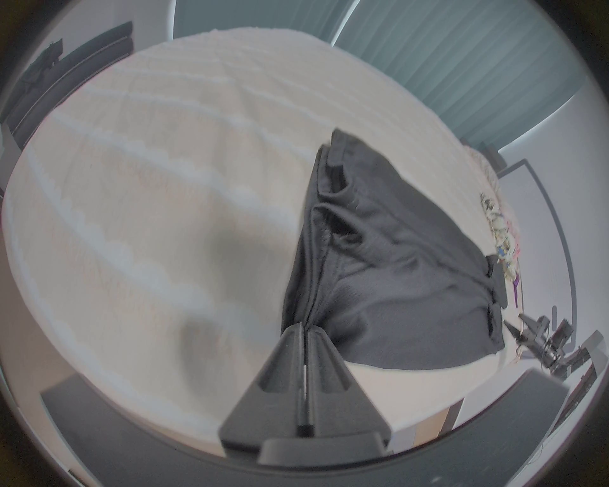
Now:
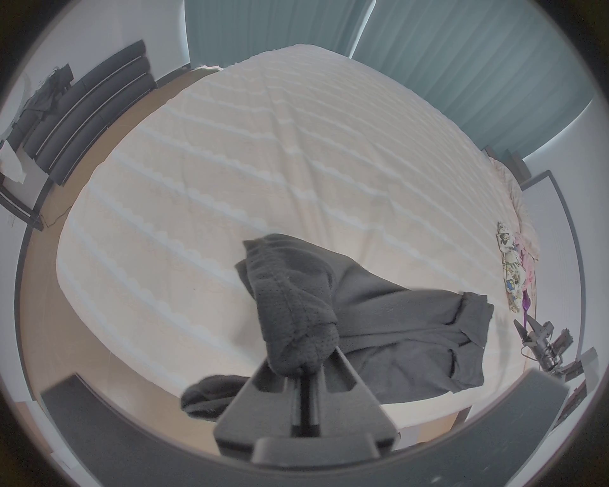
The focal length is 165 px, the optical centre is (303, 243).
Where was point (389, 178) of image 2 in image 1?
[368, 110]
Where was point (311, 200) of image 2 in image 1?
[277, 98]
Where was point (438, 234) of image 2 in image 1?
[428, 170]
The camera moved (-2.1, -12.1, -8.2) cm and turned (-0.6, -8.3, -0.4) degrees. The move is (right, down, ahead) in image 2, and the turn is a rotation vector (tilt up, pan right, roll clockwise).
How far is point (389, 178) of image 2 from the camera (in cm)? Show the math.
In image 1: (368, 110)
Lens distortion: too large to triangulate
Depth by eye ≈ 30.7 cm
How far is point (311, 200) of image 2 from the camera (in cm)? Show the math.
In image 1: (277, 98)
Lens distortion: too large to triangulate
Depth by eye ≈ 24.9 cm
